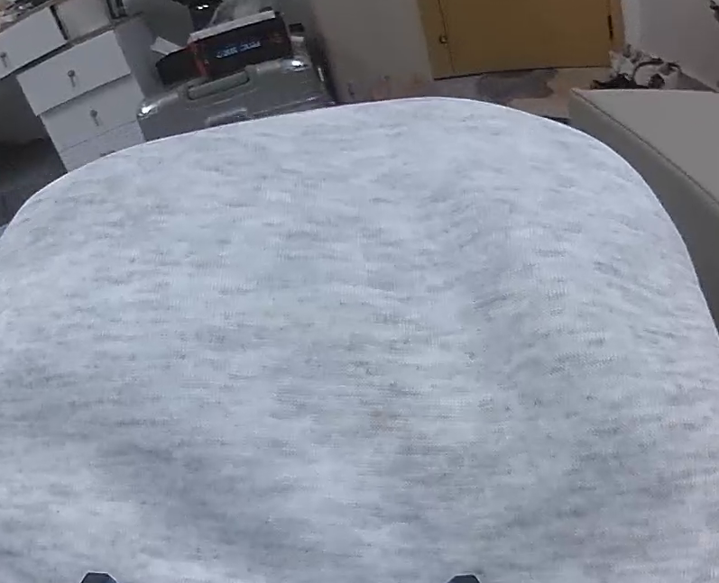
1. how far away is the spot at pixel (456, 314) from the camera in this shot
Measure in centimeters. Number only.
13.1
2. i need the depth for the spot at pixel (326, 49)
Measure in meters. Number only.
1.430
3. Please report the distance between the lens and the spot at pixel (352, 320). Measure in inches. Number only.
5.1
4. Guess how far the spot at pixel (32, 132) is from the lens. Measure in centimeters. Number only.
173.4
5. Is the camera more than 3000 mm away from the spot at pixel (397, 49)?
no
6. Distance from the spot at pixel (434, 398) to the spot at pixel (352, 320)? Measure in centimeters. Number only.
2.6
